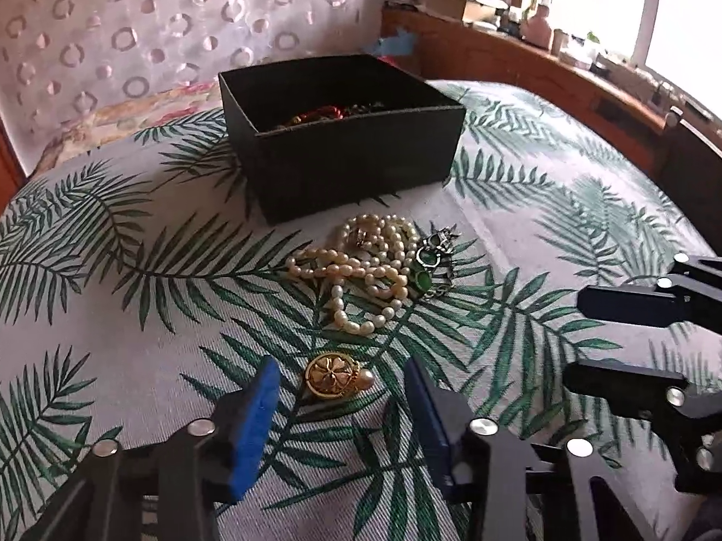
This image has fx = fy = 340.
**Question:** whats closer to the camera the cluttered windowsill or the palm-leaf cloth
**Answer:** The palm-leaf cloth

**Question:** Any idea how wide the gold round brooch is? Use m.
**Answer:** About 0.023 m

**Question:** How far does the camera sit from the black box? Use m.
**Answer:** About 0.170 m

**Question:** Distance of the palm-leaf cloth located at (69, 290) relative to the black box located at (343, 165)? Use m.
**Answer:** About 0.174 m

